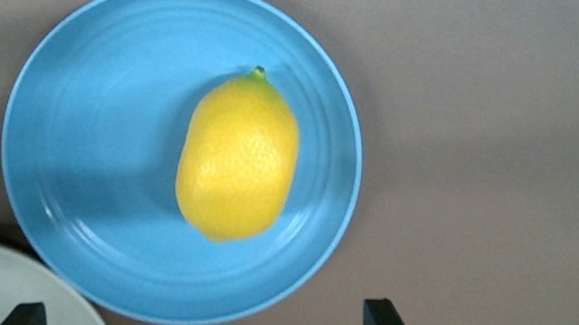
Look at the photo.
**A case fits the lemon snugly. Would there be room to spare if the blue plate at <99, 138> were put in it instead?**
no

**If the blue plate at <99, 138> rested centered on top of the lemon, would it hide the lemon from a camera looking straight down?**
yes

